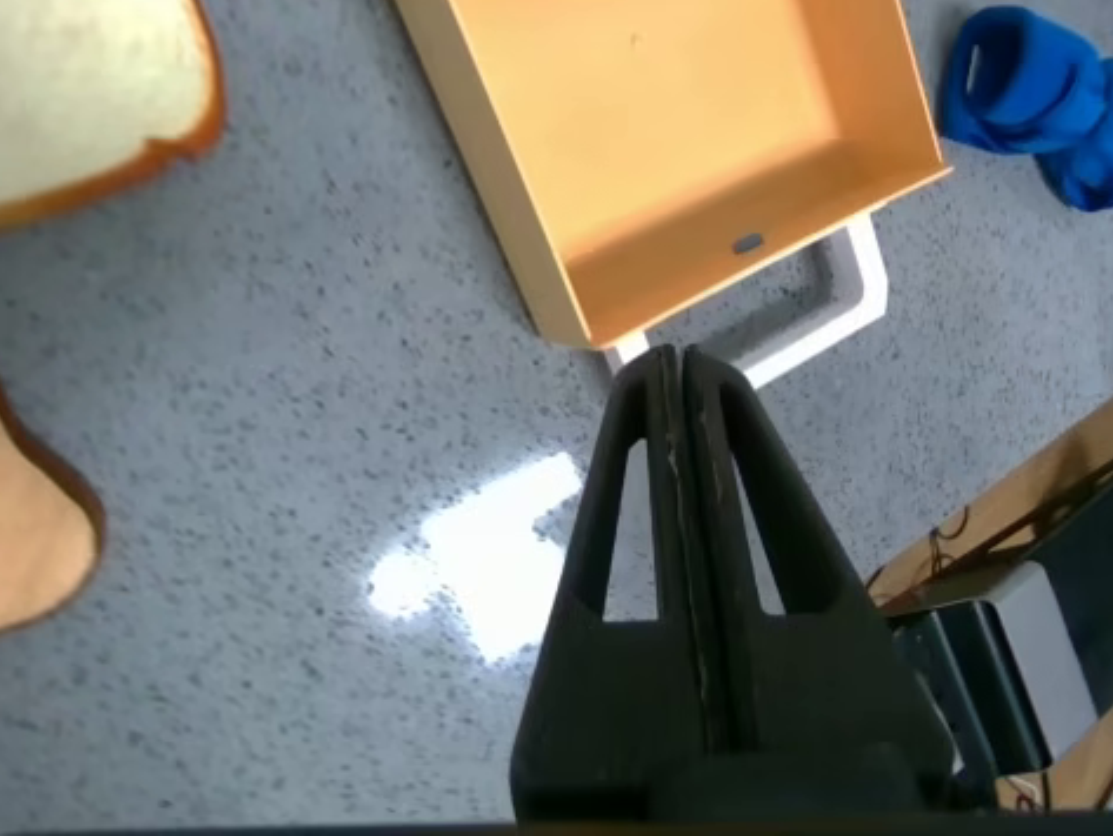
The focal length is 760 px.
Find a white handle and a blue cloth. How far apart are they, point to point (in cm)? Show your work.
White handle: at (855, 260), depth ≈ 36.3 cm
Blue cloth: at (1107, 118), depth ≈ 41.4 cm
Offset in the image plane ≈ 17.9 cm
Depth offset = 41.4 − 36.3 = 5.1 cm
Straight-line distance = √(offset in the image plane² + depth offset²) = √(17.9² + 5.1²) = 18.6 cm
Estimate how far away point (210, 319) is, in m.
0.284
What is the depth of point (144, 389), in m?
0.277
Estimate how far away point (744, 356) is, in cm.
36.0
